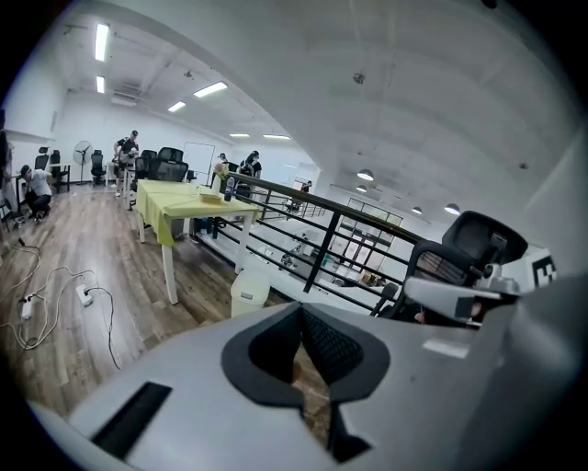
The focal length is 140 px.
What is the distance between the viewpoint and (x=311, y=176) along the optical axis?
5.474 metres

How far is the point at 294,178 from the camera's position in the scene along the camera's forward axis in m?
5.573

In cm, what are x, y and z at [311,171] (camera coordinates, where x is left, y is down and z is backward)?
(-66.3, -263.4, -543.1)

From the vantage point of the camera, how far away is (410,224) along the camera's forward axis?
5.967m

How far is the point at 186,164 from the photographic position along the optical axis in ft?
4.649

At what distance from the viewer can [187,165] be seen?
1.451 m

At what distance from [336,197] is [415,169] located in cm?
394.3

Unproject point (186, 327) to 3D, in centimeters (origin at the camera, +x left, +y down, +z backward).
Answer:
(75.3, 63.7, -71.0)

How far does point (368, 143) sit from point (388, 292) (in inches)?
168.52

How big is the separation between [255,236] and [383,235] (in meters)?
7.676

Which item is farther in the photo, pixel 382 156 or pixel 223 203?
pixel 382 156

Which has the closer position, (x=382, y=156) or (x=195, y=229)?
(x=195, y=229)

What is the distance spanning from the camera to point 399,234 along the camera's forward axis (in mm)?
928

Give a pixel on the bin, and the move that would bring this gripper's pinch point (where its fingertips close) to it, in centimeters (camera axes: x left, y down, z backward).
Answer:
(249, 291), offset (27.9, 27.4, -64.6)

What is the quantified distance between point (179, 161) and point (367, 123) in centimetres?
390.5

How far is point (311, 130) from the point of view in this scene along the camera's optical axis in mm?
2732

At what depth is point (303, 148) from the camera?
3304mm
